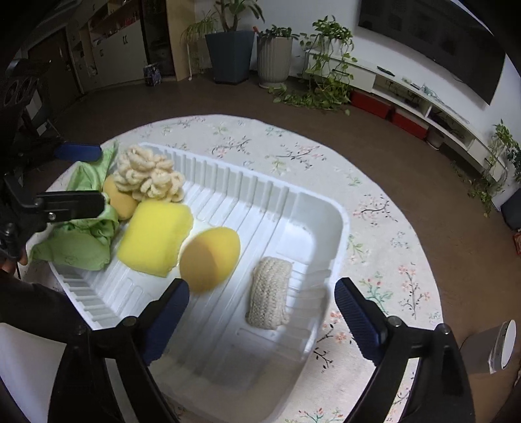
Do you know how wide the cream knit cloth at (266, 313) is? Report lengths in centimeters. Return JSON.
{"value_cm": 2.6}
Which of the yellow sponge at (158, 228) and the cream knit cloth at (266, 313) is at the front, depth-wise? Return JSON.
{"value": "cream knit cloth"}
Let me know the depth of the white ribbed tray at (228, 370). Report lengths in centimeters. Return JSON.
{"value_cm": 12.1}
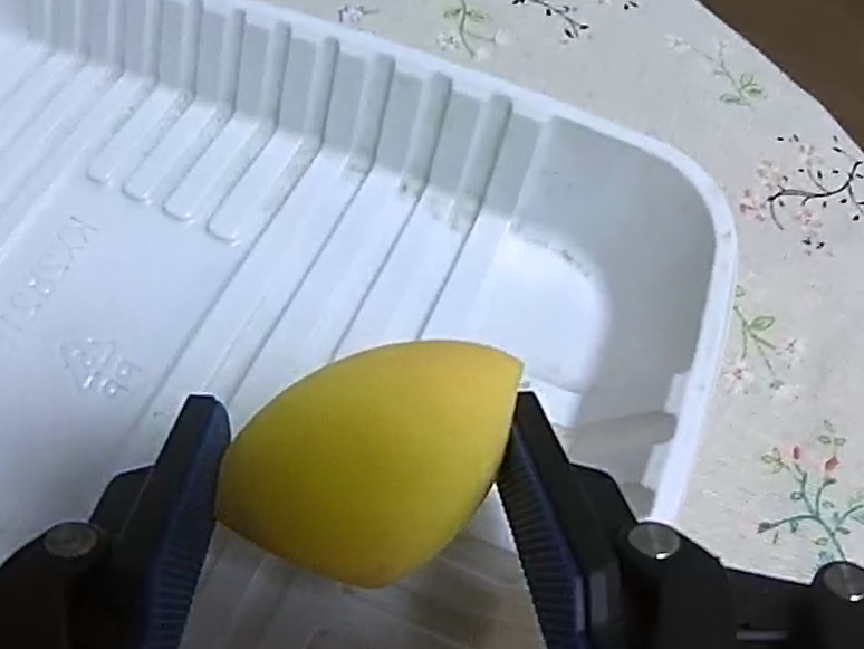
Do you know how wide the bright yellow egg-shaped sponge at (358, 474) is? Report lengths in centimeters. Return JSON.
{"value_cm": 3.7}
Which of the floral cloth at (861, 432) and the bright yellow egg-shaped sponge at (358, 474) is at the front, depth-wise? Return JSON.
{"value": "bright yellow egg-shaped sponge"}
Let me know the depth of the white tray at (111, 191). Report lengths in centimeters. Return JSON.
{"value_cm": 18.1}
